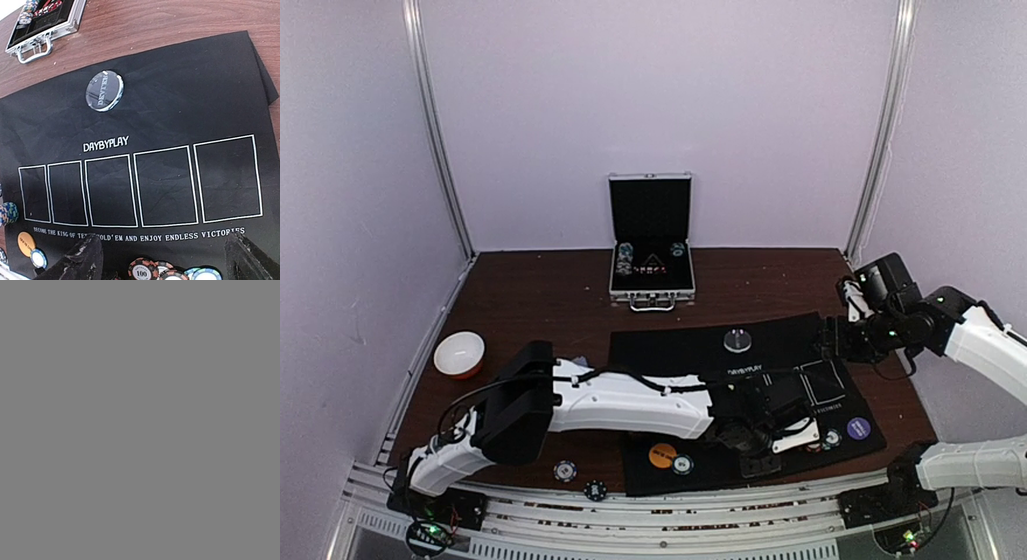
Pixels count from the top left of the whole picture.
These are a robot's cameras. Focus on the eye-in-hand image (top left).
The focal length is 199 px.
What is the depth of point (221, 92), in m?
0.230
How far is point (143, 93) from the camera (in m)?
0.259
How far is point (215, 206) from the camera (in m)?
0.217
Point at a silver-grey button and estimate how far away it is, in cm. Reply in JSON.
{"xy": [104, 90], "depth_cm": 26.9}
